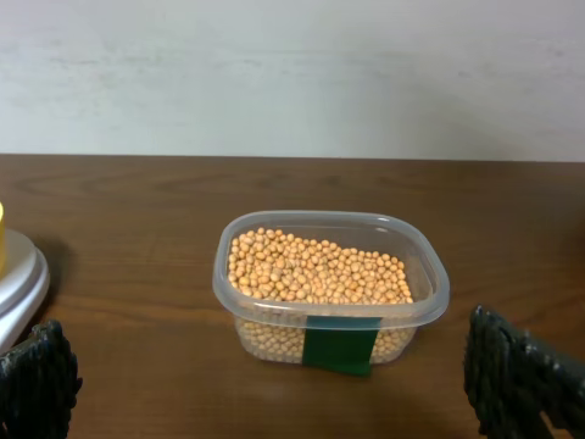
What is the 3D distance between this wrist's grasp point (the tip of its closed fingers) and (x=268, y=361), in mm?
210

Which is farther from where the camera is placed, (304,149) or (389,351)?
(304,149)

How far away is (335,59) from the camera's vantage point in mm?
553

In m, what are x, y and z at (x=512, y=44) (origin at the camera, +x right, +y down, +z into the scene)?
(0.301, -0.241, 0.564)

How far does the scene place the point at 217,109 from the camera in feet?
1.880

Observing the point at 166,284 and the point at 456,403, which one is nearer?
the point at 456,403

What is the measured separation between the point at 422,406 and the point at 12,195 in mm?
513

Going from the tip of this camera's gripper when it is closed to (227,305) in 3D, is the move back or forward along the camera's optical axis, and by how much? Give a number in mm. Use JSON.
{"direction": "forward", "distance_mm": 154}

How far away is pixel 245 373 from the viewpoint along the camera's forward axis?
282mm

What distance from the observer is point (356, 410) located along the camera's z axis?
0.870ft

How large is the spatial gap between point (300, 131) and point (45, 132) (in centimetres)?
38.7

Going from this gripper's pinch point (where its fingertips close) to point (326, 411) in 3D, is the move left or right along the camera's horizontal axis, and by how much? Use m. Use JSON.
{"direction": "right", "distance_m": 0.030}

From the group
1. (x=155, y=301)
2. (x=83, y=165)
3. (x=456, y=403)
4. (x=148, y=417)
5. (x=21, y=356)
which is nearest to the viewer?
(x=21, y=356)

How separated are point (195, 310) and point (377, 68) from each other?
423 mm

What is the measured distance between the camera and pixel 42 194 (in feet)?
1.580

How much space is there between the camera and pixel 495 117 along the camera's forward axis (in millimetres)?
619

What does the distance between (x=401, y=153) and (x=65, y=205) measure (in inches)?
19.24

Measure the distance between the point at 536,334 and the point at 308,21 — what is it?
0.440 m

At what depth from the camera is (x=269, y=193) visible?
0.516 m

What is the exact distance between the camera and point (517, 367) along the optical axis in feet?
0.251

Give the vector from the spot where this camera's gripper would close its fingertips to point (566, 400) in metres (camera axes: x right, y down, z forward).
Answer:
(0.052, -0.005, -0.028)

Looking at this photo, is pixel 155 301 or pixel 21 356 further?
pixel 155 301

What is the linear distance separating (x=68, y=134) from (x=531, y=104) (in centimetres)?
69.6

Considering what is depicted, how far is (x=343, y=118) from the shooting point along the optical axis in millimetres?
599

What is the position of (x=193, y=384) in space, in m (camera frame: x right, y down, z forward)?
(-0.070, 0.115, 0.271)

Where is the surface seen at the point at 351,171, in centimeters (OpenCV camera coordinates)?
(8.5, -7.1, 59.0)

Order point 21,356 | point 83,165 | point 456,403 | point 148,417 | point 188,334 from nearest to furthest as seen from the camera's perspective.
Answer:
point 21,356 → point 148,417 → point 456,403 → point 188,334 → point 83,165
